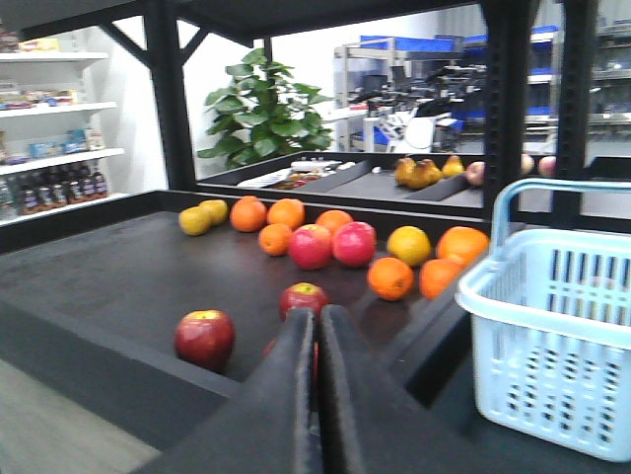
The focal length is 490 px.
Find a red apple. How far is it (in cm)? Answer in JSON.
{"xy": [204, 333], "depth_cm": 62.4}
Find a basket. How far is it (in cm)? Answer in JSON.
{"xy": [546, 300], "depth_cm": 67.8}
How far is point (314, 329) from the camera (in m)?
0.103
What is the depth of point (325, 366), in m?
0.099
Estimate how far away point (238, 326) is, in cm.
77.4
